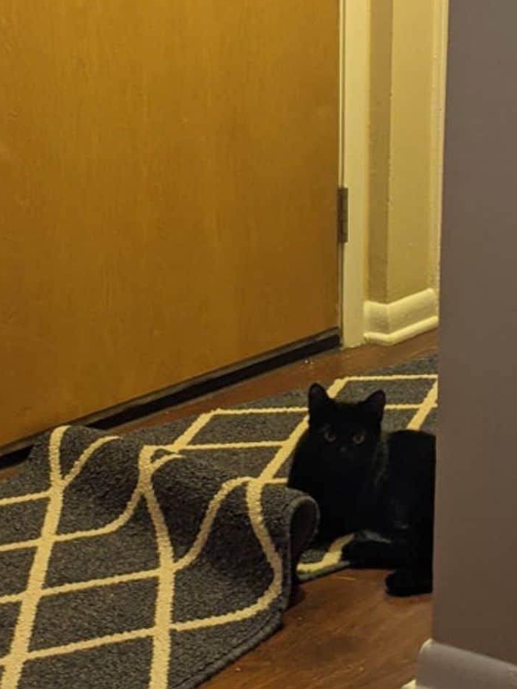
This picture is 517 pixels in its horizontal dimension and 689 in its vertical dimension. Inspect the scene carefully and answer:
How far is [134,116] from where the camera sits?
2823mm

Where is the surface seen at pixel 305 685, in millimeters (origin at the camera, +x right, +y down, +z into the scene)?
(58, 424, 1929)

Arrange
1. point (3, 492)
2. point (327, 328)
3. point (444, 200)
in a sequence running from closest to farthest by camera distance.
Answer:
point (444, 200)
point (3, 492)
point (327, 328)

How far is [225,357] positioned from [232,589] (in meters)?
1.04

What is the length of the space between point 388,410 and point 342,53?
0.84m

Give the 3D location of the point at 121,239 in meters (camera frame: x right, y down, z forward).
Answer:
(-0.26, -0.20, 2.85)

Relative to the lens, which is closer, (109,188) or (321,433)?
(321,433)

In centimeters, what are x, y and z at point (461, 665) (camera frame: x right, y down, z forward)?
(24, 38, 183)

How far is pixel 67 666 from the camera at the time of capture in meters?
1.96

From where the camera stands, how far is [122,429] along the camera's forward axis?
2.89 metres

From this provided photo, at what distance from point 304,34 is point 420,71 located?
388 mm

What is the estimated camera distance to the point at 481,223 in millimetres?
1697

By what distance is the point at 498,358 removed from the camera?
67.8 inches

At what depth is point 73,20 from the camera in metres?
2.66

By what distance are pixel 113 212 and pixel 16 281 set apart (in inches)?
10.5

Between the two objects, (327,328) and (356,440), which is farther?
(327,328)

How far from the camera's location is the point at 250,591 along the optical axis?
2148mm

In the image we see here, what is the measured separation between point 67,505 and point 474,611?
85 centimetres

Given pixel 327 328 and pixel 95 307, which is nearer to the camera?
pixel 95 307

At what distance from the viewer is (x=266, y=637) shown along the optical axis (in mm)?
2051

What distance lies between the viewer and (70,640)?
2.02 meters

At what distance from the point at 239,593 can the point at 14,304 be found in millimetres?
761

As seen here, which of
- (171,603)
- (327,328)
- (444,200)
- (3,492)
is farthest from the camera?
(327,328)
